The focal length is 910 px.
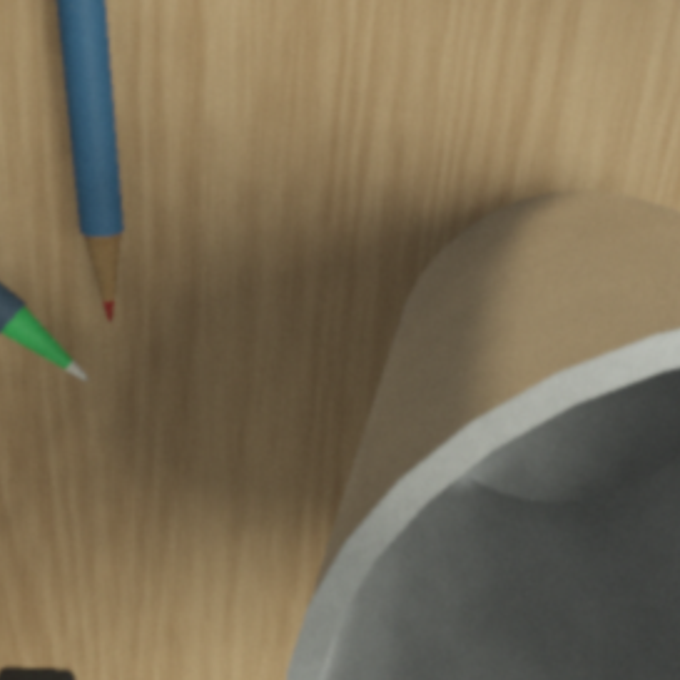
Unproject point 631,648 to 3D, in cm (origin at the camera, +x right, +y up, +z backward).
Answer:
(4.5, -4.7, -13.8)

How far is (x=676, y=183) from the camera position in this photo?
0.148m

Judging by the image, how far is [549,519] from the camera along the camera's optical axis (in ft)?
0.535

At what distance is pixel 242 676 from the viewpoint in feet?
0.626

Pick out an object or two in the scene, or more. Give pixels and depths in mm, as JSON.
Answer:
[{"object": "cup", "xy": [653, 604], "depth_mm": 144}]

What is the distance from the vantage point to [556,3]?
138mm

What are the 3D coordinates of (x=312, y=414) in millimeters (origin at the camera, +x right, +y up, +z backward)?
(-5, -14, -166)

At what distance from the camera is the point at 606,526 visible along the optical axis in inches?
6.29

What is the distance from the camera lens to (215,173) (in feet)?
0.488

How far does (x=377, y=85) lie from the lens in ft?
0.468

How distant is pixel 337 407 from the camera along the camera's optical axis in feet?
0.541
